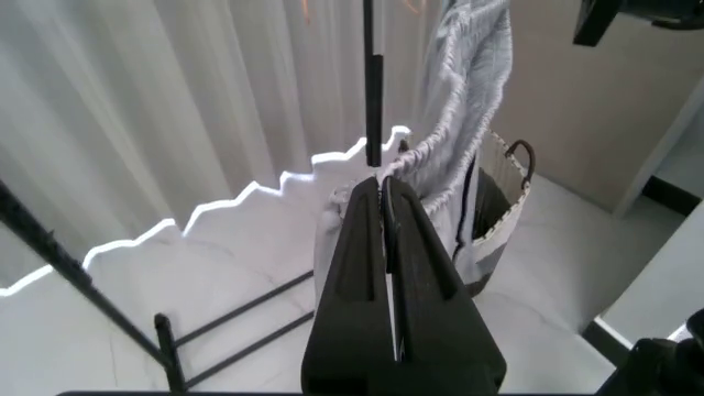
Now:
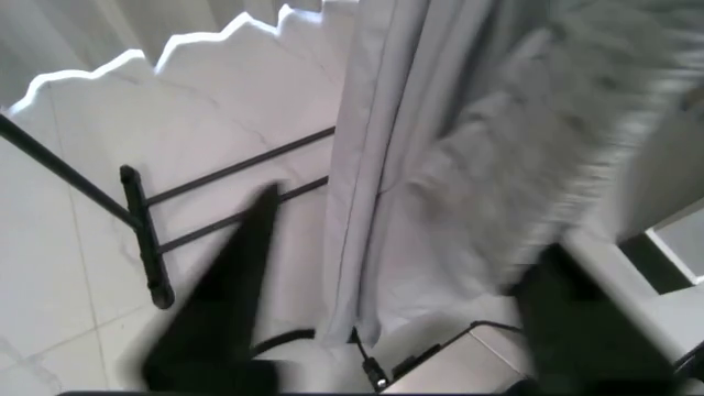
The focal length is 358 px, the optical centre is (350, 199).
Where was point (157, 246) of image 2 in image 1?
[184, 383]
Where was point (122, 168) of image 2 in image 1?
[156, 317]
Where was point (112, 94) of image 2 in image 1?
[149, 255]
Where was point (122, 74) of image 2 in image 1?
[158, 238]
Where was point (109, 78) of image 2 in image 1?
[148, 243]
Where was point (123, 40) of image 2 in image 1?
[160, 213]
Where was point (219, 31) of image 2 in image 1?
[234, 198]
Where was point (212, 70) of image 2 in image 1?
[228, 228]
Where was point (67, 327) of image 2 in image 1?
out of view
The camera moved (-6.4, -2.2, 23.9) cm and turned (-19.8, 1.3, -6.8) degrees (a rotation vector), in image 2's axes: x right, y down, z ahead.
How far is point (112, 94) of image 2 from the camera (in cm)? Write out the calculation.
Same point in image 1: (149, 255)
Lens distortion: small
Without the rotation = (149, 255) rotated by (19.8, -1.3, 6.8) degrees = (137, 104)
Parallax in x = 137 − 112 = 25 px
Pixels from centre = 137 − 350 = -213 px
Depth = (focal length × move right − pixels from centre × move ahead) / parallax = (358 × (-6.4) − (-213) × 23.9) / 25 = (-2291.2 − (-5090.7)) / 25 = 2799.5 / 25 = 112.0 cm
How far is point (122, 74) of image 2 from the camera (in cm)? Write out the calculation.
Same point in image 1: (158, 238)
Lens distortion: small
Without the rotation = (158, 238) rotated by (19.8, -1.3, 6.8) degrees = (145, 87)
Parallax in x = 145 − 122 = 23 px
Pixels from centre = 145 − 350 = -205 px
Depth = (focal length × move right − pixels from centre × move ahead) / parallax = (358 × (-6.4) − (-205) × 23.9) / 23 = (-2291.2 − (-4899.5)) / 23 = 2608.3 / 23 = 113.4 cm
